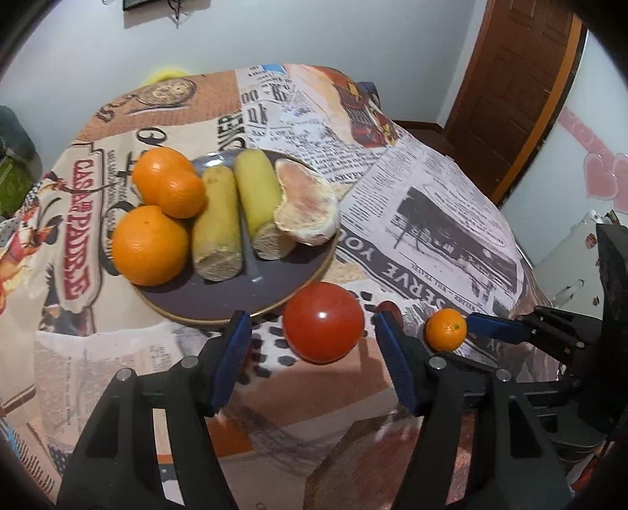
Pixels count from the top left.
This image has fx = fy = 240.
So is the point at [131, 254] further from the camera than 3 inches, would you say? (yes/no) yes
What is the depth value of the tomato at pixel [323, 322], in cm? approx. 12.5 centimeters
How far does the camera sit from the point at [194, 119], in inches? approx. 12.7 inches
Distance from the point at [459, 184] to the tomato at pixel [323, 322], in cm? approx. 31.2 centimeters
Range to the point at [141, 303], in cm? approx. 14.8 centimeters
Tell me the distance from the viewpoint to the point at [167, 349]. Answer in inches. approx. 5.2 inches
